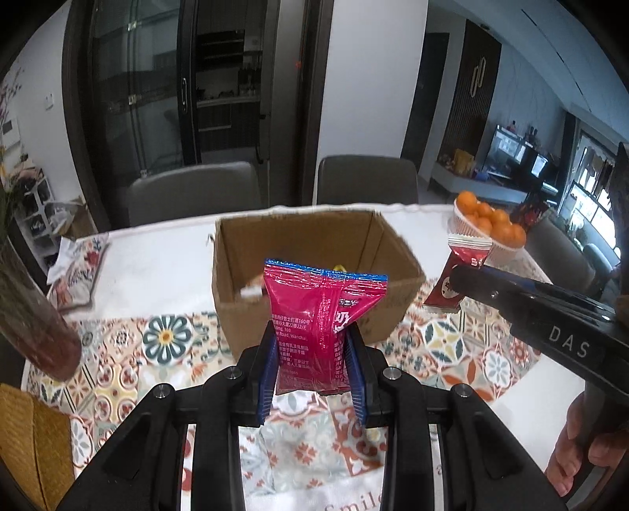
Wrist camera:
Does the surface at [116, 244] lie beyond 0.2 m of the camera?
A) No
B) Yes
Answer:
B
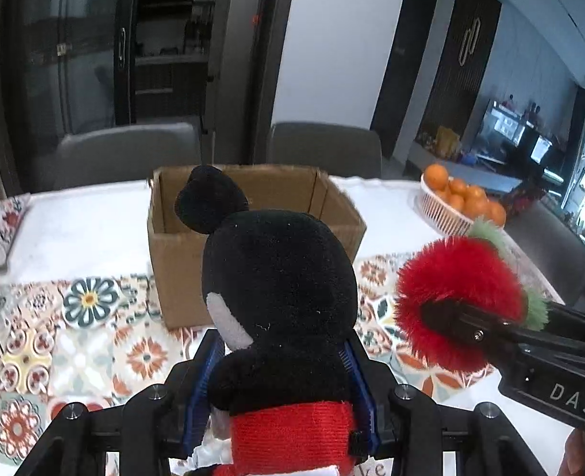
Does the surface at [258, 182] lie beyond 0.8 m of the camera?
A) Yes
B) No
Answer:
B
